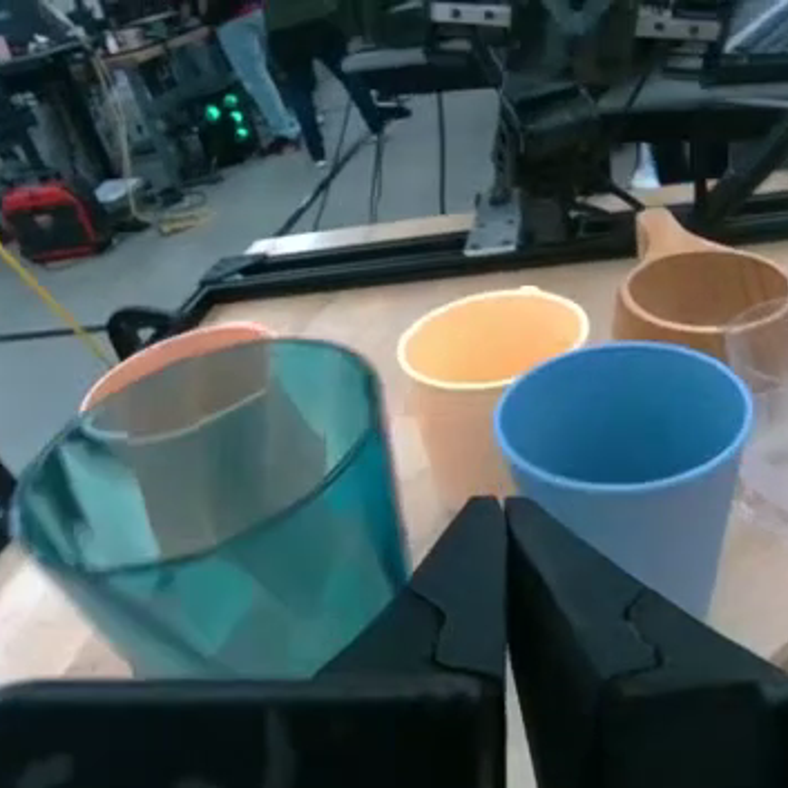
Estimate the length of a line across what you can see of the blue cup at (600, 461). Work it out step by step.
Real size ≈ 7.5 cm
Edges: (499, 438), (734, 492)
Size in pixels = √((734 - 499)² + (492 - 438)²) = 241 px
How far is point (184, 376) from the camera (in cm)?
20.9
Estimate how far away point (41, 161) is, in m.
3.941
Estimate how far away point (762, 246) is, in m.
0.641
